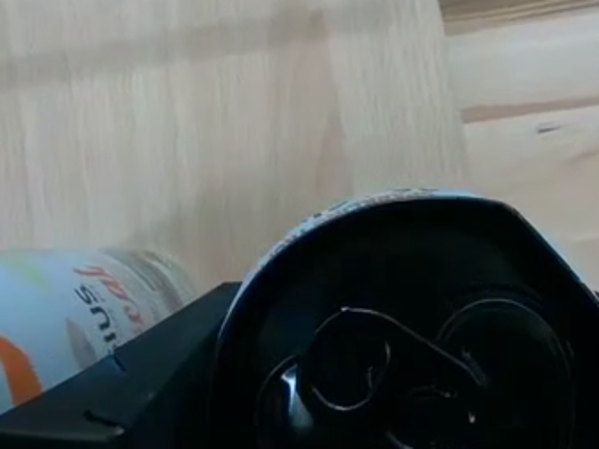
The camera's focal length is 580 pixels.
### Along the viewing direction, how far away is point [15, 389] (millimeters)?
Around 94 mm.

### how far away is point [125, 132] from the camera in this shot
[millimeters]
Looks like 234 mm.

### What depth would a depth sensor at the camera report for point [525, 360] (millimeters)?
Its depth is about 73 mm.

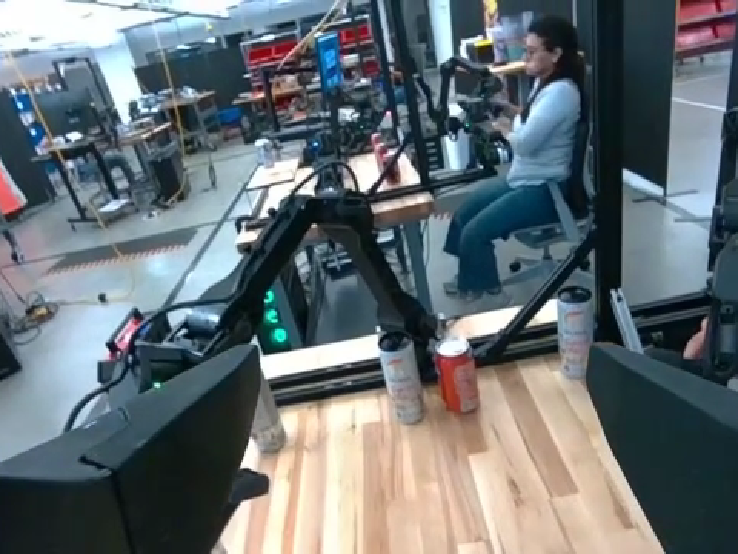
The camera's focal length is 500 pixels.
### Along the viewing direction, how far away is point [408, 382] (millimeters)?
Around 817 mm.

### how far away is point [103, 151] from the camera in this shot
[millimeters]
Looks like 5508 mm.

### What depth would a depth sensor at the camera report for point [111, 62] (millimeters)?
Its depth is about 5221 mm.

